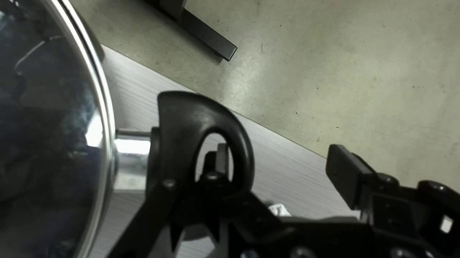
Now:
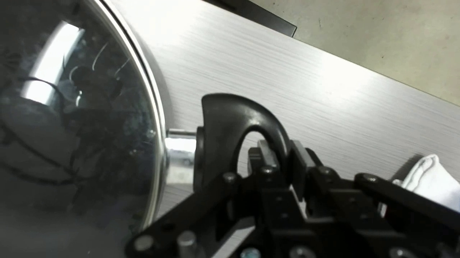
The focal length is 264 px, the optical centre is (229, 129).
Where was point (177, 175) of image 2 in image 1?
moved
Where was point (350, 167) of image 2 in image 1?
hidden
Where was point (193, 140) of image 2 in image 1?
moved
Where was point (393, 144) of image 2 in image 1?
hidden
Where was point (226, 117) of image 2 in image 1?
moved
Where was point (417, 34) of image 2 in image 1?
[350, 72]
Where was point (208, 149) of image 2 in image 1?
moved
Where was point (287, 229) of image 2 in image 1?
on the gripper
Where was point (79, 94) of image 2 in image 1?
out of view
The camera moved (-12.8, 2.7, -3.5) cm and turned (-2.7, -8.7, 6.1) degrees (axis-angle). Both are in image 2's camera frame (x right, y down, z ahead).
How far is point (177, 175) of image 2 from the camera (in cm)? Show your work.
Same point in image 1: it moved, so can't triangulate
Depth ≈ 16.5 cm
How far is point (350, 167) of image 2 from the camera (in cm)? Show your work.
Same point in image 1: hidden, so can't triangulate
Depth ≈ 29.3 cm
